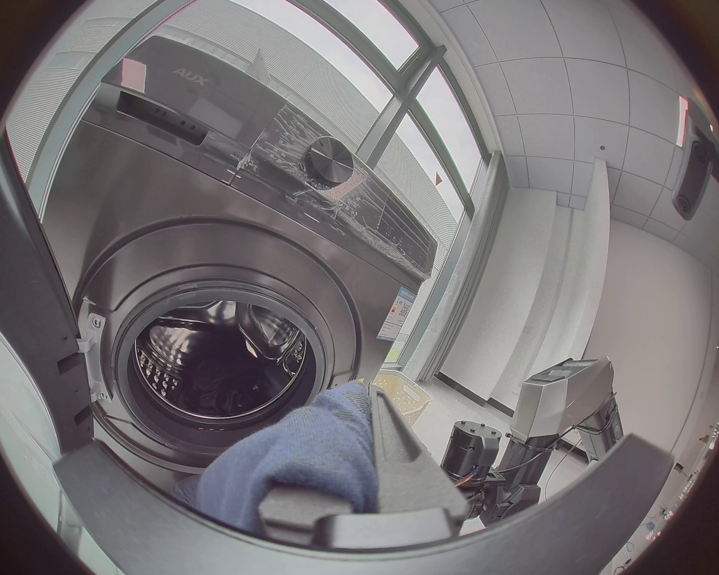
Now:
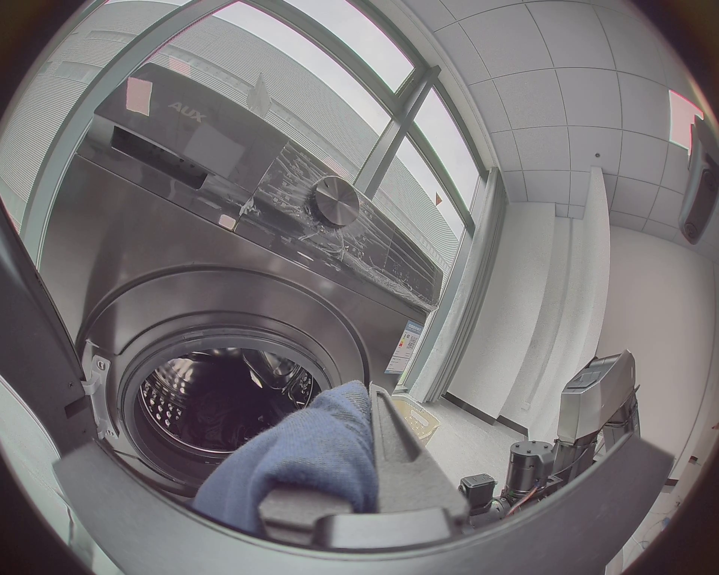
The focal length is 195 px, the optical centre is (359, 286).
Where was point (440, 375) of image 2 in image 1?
[434, 355]
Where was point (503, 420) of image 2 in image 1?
[493, 402]
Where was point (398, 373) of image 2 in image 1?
[389, 340]
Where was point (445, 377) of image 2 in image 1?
[439, 357]
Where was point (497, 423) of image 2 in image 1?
[488, 405]
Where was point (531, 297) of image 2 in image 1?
[526, 283]
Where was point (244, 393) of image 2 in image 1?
[239, 361]
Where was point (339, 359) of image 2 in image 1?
[331, 320]
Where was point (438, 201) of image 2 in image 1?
[438, 181]
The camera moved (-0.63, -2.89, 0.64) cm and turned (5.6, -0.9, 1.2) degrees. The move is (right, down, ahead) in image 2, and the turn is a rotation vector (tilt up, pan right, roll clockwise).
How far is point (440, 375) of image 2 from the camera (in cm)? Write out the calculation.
Same point in image 1: (434, 355)
Lens distortion: too large to triangulate
Estimated depth ≈ 176.9 cm
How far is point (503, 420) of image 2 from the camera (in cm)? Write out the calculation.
Same point in image 1: (493, 402)
Lens distortion: too large to triangulate
Estimated depth ≈ 165.2 cm
